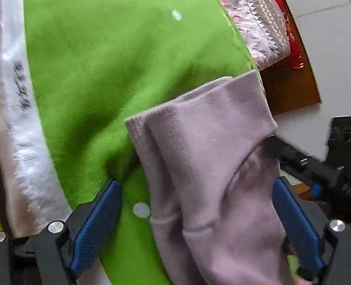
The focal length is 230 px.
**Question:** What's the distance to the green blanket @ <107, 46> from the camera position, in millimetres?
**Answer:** It's 126 mm away.

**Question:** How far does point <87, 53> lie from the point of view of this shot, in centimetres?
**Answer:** Estimated at 11.7 cm.

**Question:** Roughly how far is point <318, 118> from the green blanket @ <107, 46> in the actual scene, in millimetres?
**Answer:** Just about 1701 mm.

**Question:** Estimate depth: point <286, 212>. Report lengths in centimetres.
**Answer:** Around 9.7 cm.

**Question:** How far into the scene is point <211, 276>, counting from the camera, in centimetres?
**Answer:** Somewhere near 11.5 cm.

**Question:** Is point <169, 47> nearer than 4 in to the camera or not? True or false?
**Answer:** false

